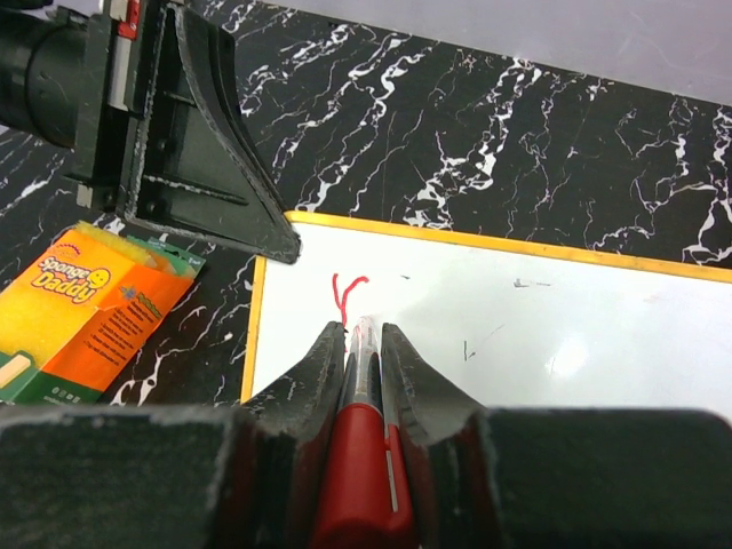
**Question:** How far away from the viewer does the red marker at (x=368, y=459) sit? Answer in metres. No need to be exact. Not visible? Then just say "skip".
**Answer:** 0.08

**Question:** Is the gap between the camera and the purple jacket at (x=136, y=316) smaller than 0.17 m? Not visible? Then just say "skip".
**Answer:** skip

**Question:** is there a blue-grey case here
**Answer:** nope

